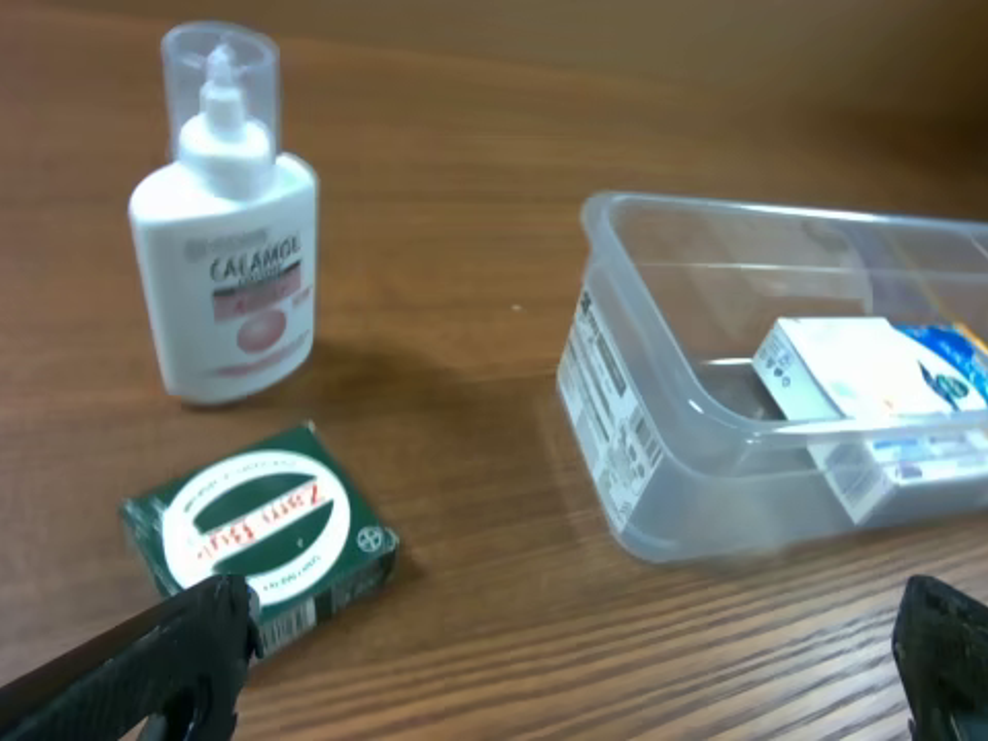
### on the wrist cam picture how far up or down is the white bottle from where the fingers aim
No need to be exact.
Approximately 3 centimetres up.

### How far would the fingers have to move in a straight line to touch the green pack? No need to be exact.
16 centimetres, roughly.

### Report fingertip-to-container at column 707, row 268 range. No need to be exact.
Around 25 centimetres to the container at column 707, row 268.

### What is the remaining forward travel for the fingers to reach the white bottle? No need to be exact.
14 centimetres more.

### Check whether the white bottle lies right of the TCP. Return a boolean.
False

